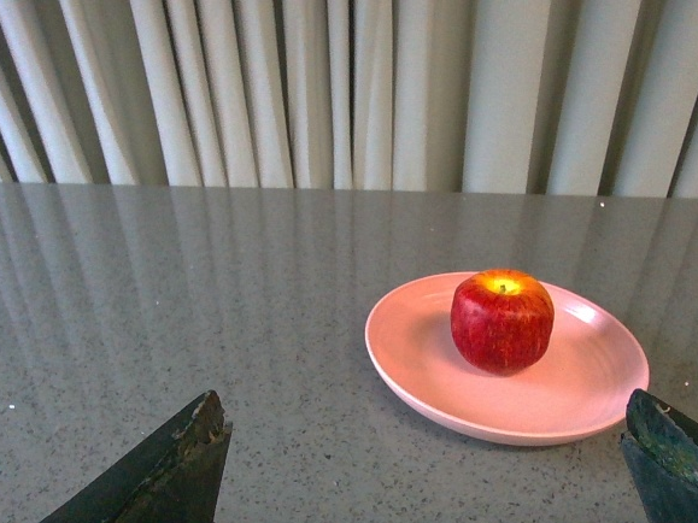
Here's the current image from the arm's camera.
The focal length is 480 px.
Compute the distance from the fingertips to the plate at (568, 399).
0.261 m.

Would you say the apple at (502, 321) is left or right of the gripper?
Right.

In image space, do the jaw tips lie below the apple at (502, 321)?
Yes.

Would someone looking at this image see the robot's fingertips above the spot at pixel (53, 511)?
Yes.

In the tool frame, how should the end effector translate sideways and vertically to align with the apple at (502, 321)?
0.074 m right / 0.100 m down.

